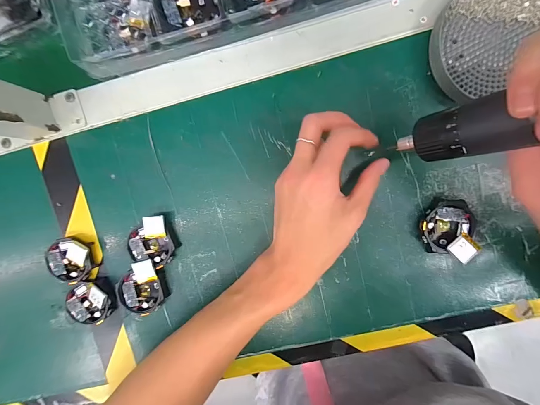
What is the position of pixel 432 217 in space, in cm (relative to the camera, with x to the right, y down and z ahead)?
(15.7, 1.5, 25.7)

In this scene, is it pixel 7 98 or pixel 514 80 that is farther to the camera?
pixel 7 98

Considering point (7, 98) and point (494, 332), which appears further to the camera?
point (494, 332)

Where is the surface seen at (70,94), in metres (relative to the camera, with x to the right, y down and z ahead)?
(-0.206, -0.112, 0.275)

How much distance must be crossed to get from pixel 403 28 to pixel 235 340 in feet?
1.072

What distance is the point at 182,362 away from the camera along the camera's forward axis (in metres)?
0.244

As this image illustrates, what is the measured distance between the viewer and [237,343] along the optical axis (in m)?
0.241

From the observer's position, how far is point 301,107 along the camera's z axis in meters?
0.265

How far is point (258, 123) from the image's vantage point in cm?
26.7

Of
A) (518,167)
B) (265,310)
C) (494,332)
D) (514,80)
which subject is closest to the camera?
(514,80)

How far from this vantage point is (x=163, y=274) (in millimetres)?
285

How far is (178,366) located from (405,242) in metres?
0.248

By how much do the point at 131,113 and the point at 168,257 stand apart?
15.5 centimetres

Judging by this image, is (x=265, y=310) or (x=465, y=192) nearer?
(x=265, y=310)

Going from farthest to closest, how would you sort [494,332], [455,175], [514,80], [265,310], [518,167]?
1. [494,332]
2. [455,175]
3. [265,310]
4. [518,167]
5. [514,80]

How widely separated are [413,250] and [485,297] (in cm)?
8.7

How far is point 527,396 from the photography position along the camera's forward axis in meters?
1.024

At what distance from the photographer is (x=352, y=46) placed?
0.833ft

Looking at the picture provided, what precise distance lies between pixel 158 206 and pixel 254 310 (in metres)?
0.148

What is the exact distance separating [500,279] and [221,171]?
0.303 meters

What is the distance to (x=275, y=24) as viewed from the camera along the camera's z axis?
0.257m

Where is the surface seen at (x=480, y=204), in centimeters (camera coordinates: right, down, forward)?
(20.8, 0.2, 26.2)

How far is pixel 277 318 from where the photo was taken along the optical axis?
0.281m
